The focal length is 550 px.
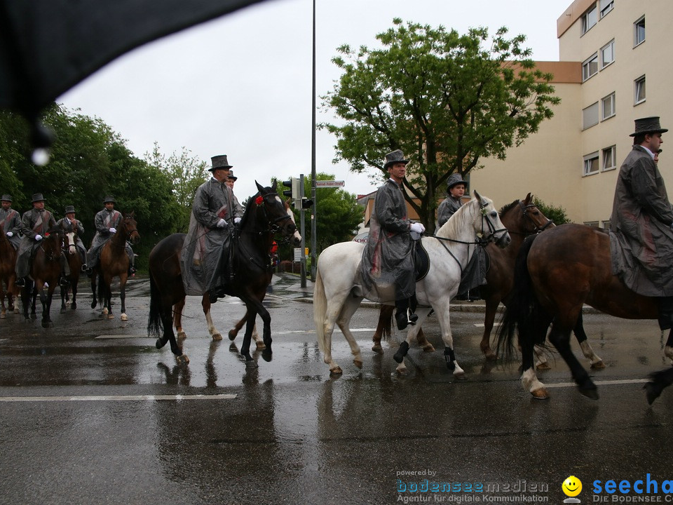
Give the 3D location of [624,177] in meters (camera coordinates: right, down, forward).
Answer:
(2.86, -0.75, 5.43)

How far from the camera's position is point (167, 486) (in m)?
3.65

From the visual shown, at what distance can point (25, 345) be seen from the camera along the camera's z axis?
30.0 feet

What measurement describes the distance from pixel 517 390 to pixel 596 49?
29.2 m

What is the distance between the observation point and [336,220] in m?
72.0

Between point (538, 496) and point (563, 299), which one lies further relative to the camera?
point (563, 299)

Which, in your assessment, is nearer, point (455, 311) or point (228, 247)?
point (228, 247)

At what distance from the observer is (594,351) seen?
24.9 ft

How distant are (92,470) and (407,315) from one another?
3873 millimetres

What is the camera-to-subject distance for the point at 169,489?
11.8 feet

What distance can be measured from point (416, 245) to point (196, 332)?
5.16 m

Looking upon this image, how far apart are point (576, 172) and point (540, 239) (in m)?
29.4

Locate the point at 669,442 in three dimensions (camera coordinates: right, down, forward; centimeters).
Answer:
(252, 144, 413)

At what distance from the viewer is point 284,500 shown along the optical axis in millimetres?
3407

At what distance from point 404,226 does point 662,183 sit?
268cm

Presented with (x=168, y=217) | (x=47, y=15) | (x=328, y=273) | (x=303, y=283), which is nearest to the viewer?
(x=47, y=15)

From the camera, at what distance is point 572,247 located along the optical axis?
5.32 meters

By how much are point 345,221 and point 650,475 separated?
6963 centimetres

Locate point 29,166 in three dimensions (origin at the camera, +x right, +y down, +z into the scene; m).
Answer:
(-0.87, -0.24, 1.59)

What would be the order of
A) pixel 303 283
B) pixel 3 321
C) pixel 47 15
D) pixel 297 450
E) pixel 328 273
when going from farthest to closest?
pixel 303 283 > pixel 3 321 > pixel 328 273 > pixel 297 450 > pixel 47 15

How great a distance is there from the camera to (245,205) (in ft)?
28.9

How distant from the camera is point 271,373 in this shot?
6758mm
